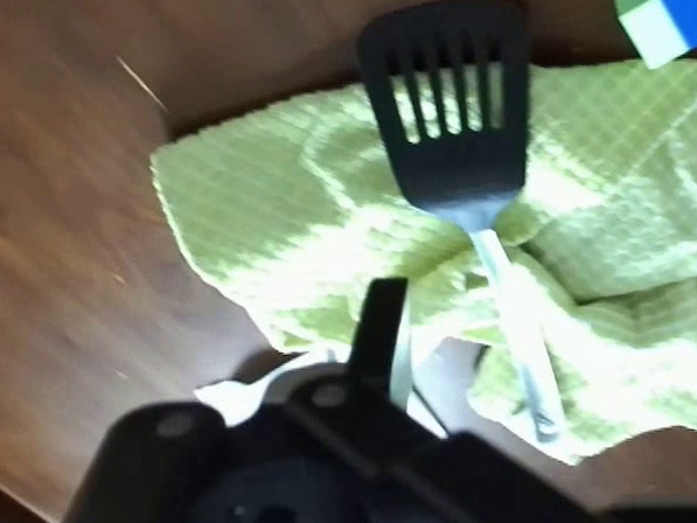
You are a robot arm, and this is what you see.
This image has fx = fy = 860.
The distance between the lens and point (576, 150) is 41.2 cm.
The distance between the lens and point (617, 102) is 41.0 cm.
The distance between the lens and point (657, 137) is 41.2 cm.
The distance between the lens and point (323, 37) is 43.7 cm.
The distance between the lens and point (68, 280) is 57.8 cm.
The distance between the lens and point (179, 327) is 59.2 cm.
